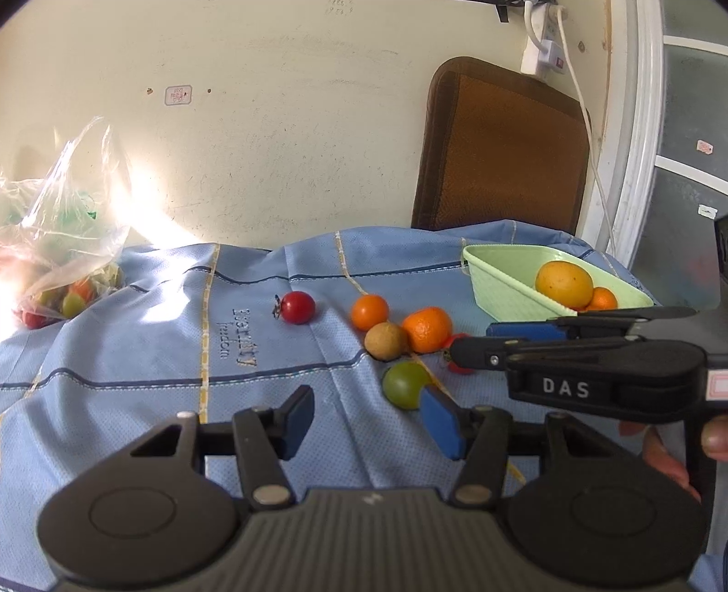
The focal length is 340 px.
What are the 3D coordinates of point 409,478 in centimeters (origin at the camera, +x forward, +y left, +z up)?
(14.9, -2.2, -8.9)

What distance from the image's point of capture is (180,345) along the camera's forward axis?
8.97 inches

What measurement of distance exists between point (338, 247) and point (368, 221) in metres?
0.087

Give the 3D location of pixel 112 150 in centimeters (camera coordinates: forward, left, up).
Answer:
(21.7, 21.9, 13.0)

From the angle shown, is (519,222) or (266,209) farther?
(519,222)

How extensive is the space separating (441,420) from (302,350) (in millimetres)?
151

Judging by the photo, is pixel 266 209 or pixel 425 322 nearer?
pixel 425 322

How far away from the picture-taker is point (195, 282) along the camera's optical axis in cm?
30.4

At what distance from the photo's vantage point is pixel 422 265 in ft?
1.377

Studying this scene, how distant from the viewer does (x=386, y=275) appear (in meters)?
0.389

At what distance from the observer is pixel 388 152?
42.9cm

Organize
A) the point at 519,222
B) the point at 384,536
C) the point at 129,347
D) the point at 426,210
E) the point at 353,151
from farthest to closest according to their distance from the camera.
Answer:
the point at 519,222 > the point at 426,210 > the point at 353,151 > the point at 129,347 > the point at 384,536

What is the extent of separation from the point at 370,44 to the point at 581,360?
1.400ft

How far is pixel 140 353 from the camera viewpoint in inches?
8.35

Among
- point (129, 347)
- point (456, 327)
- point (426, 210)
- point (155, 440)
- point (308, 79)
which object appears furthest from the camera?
point (426, 210)

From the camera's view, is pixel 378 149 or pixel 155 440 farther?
pixel 378 149

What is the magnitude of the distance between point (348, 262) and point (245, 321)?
0.162 meters

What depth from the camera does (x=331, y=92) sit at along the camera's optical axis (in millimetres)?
369

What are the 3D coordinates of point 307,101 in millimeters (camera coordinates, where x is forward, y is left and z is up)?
(366, 70, 238)

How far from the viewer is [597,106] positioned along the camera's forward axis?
490 millimetres

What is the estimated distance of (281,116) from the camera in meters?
0.365

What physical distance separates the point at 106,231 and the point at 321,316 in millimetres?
221

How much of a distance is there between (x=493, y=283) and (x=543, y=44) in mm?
391
